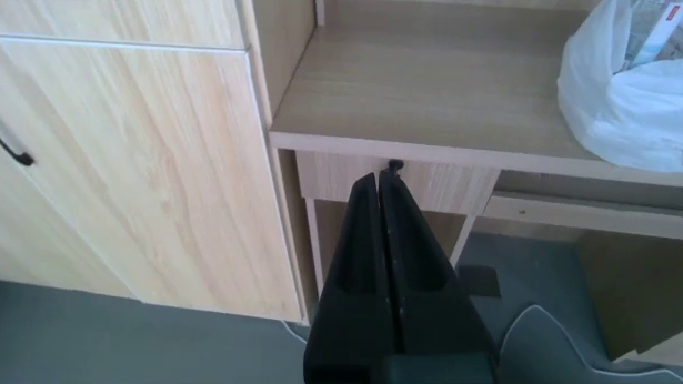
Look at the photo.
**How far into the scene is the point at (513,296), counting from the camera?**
106.7 centimeters

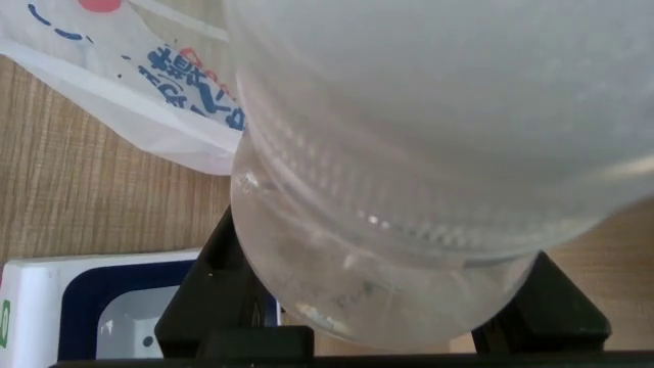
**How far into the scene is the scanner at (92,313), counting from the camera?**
12.0 centimeters

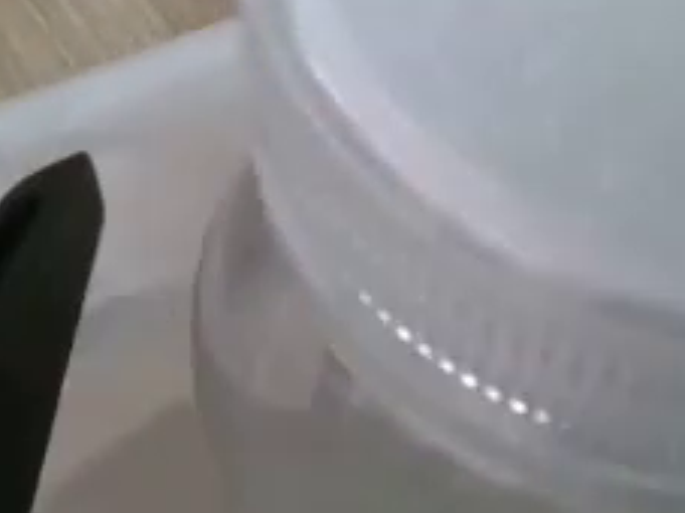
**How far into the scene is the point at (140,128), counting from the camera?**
26.1 centimeters

